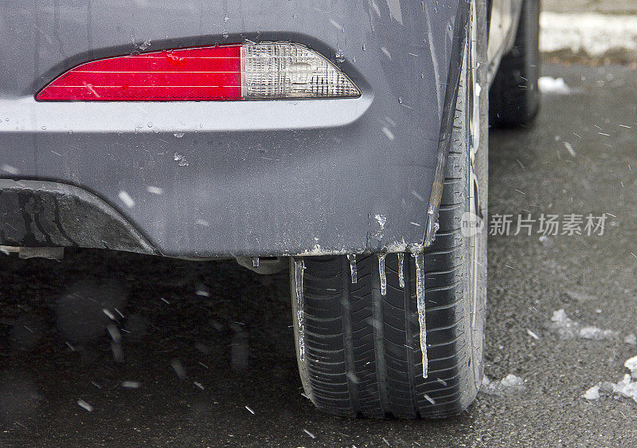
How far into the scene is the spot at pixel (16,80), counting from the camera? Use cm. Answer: 123 cm
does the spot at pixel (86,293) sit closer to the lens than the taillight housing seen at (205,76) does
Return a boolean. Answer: false
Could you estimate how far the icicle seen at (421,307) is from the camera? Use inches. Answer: 55 in
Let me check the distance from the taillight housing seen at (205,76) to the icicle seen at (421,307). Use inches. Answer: 15 in
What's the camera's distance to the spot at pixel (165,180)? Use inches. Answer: 49 in
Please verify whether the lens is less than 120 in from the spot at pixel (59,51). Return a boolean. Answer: true
